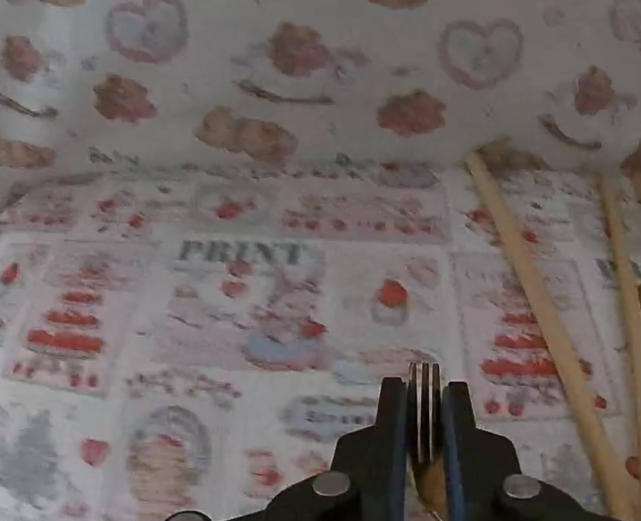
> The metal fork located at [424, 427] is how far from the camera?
Approximately 108 millimetres
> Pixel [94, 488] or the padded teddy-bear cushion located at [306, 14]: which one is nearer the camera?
Pixel [94, 488]
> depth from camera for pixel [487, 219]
Approximately 194 millimetres
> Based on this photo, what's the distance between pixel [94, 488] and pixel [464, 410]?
Approximately 114 millimetres
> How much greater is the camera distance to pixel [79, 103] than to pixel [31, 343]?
Approximately 29 millimetres
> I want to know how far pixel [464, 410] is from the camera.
Approximately 100 millimetres
